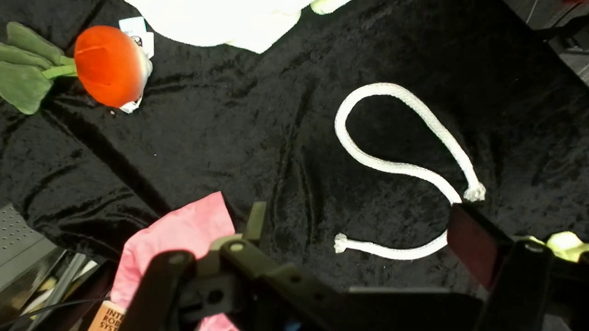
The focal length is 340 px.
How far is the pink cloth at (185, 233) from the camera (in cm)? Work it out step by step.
True size ≈ 16.6 cm
Endpoints: (114, 282), (225, 207)
Apparent size = sqrt((225 - 114)^2 + (282 - 207)^2) = 134 px
Distance from the camera = focal length * true size / apparent size = 340 * 16.6 / 134 = 42.1 cm
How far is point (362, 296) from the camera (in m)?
0.095
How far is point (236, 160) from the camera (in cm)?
44.9
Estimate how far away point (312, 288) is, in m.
0.088
